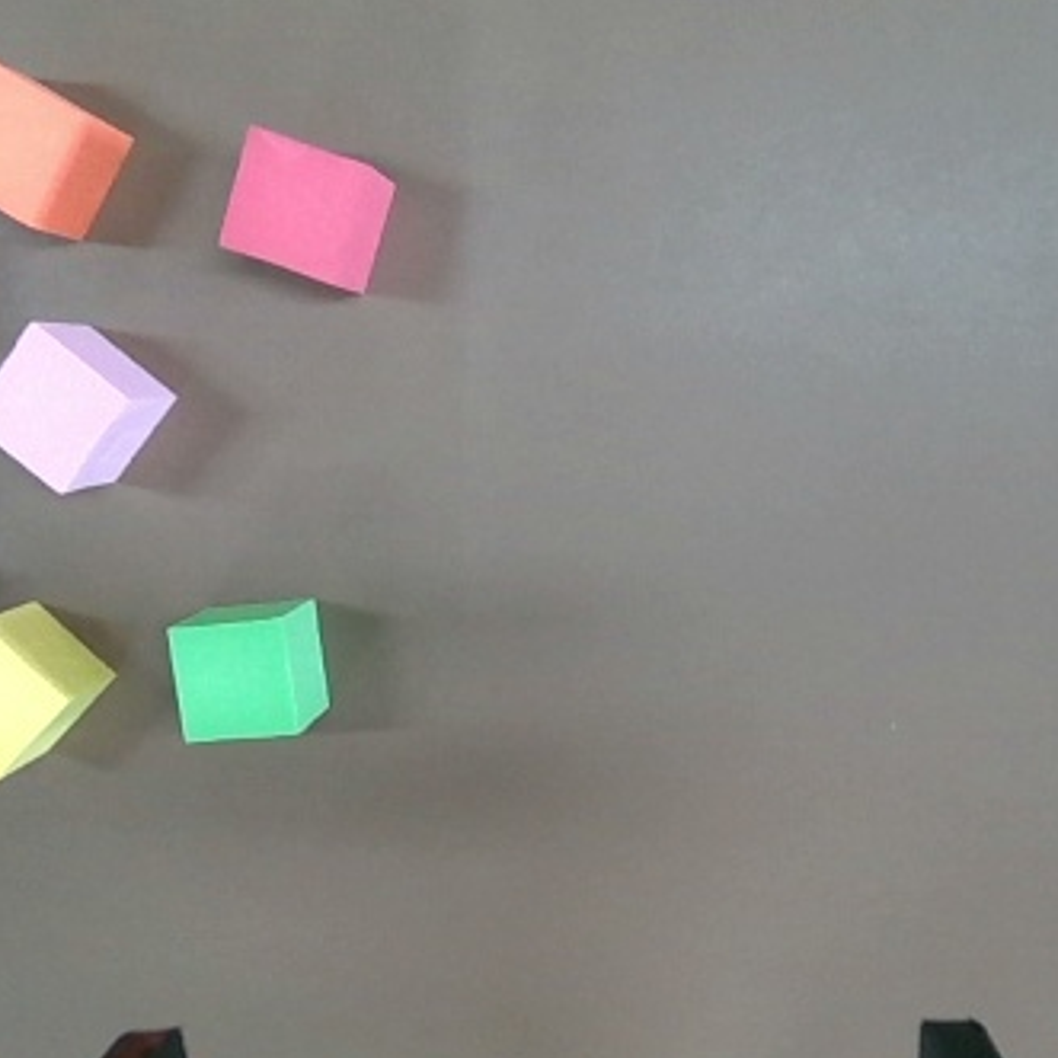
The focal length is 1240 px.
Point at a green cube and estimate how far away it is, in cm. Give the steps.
Position in the image: (250, 663)
Edges: (176, 679), (325, 664)
Size in the image = √((325 − 176)² + (679 − 664)²) = 150 px
Real size ≈ 7.6 cm
Depth = focal length × real size ÷ size in the image = 1240 × 7.6 ÷ 150 = 62.8 cm
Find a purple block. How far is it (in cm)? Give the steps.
Position in the image: (71, 407)
Edges: (26, 464), (114, 346)
Size in the image = √((114 − 26)² + (464 − 346)²) = 147 px
Real size ≈ 7.3 cm
Depth = focal length × real size ÷ size in the image = 1240 × 7.3 ÷ 147 = 61.6 cm
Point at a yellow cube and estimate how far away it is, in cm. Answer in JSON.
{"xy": [14, 679], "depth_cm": 62.5}
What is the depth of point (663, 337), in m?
0.648
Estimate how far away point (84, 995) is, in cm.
72.0
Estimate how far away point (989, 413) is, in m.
0.651
